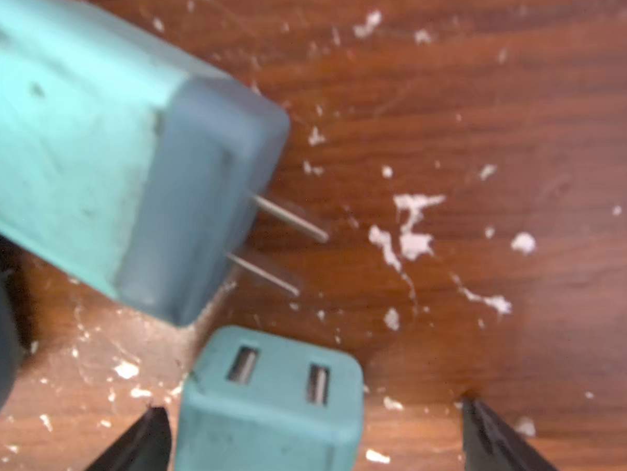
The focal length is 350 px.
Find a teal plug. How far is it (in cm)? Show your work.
Pixel: (270, 423)
Opposite edges: (178, 429), (356, 451)
Size in pixels = sqrt((356 - 178)**2 + (451 - 429)**2) = 179 px
Real size ~ 3.9 cm
Distance = focal length * real size / size in pixels = 350 * 3.9 / 179 = 7.6 cm
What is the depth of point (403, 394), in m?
0.097
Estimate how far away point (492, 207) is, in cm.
7.7
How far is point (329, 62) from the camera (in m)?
0.072
